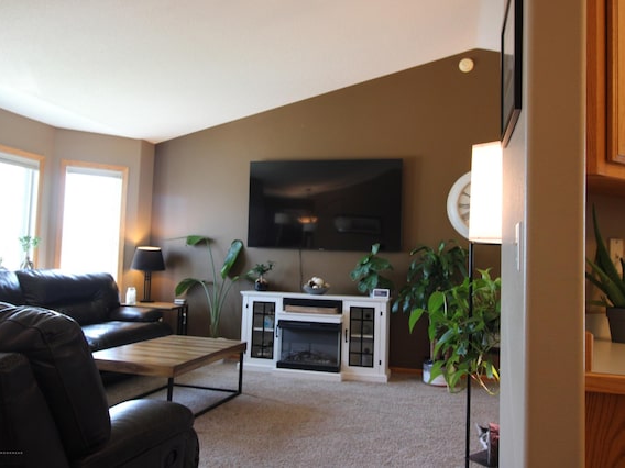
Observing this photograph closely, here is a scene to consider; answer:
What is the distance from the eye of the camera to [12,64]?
3402 mm

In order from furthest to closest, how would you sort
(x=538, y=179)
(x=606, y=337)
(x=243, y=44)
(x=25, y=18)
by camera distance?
(x=243, y=44), (x=25, y=18), (x=606, y=337), (x=538, y=179)

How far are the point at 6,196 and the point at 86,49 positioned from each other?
1.93 meters

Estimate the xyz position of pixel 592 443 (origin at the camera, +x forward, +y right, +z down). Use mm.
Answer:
(1006, 606, 454)

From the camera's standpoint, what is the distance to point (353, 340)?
4271 millimetres

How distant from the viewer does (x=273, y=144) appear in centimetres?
505

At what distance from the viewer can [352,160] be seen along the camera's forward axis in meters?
4.72

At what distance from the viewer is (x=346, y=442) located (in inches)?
106

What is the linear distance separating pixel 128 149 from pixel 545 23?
497 cm

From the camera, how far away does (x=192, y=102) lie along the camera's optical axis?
454 cm

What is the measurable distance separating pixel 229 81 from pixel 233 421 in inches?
114

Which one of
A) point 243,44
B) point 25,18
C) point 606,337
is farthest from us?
point 243,44

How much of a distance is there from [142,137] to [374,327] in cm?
331

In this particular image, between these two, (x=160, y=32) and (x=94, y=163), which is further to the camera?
(x=94, y=163)

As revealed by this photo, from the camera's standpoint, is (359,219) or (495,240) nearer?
(495,240)

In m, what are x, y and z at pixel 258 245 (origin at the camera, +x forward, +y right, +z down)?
(4.93, -0.58, 0.12)

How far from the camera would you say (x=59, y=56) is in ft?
11.1

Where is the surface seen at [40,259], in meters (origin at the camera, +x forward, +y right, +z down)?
(4.65, -2.74, 0.26)

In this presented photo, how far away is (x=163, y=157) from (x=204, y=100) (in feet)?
3.86

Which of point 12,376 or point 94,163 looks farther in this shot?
point 94,163

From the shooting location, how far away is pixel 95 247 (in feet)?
16.5

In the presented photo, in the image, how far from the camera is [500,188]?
192cm

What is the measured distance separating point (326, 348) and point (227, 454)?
195cm
